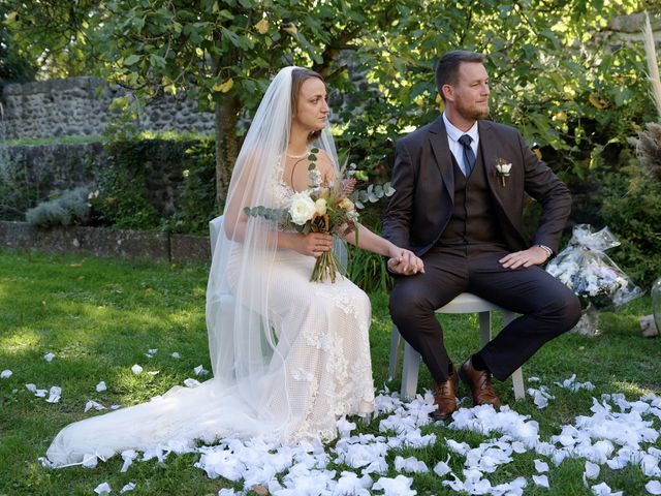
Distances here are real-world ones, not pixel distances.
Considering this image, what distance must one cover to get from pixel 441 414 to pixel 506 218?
1028mm

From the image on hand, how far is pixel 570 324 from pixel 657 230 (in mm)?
3229

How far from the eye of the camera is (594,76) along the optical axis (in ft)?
21.3

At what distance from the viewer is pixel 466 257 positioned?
3791mm

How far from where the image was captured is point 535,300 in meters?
3.58

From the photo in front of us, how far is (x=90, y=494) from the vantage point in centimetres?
276

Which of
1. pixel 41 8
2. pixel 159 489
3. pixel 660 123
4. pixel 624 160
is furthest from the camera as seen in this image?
pixel 41 8

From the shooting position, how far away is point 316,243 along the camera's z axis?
3.50m

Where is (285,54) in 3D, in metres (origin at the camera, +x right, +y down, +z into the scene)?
(-0.40, -1.71, 6.71)

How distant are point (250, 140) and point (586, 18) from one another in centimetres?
415

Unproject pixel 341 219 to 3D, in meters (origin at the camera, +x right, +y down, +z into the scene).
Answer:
(0.05, -0.13, 3.46)

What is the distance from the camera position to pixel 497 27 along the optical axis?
20.4 feet

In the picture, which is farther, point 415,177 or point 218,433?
point 415,177

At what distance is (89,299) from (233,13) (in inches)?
104

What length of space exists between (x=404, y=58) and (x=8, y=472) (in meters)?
3.97

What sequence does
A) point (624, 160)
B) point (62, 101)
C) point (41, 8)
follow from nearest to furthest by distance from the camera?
point (624, 160) → point (41, 8) → point (62, 101)

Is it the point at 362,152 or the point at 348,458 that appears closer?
the point at 348,458

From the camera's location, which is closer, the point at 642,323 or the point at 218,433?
the point at 218,433

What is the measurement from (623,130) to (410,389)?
12.6 feet

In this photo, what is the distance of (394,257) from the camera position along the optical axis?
12.0 ft

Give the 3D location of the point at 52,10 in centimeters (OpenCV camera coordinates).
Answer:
(-302, -257, 822)

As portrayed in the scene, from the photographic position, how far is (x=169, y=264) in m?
8.20

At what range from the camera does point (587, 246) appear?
4.93 metres
